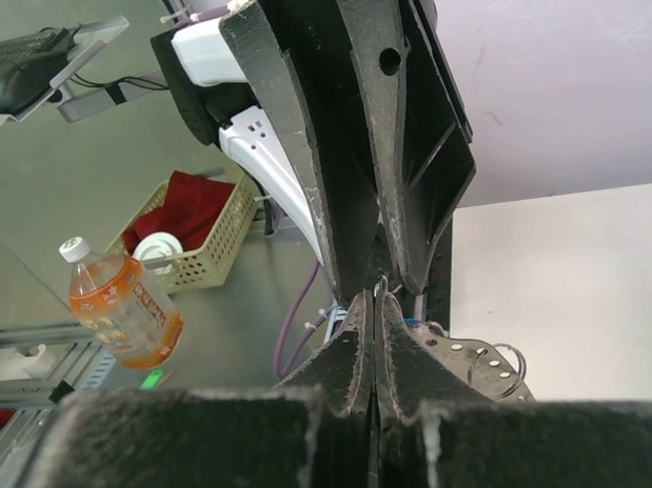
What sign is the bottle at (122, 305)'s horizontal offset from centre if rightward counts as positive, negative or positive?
Negative.
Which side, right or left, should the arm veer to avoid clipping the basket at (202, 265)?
Right.
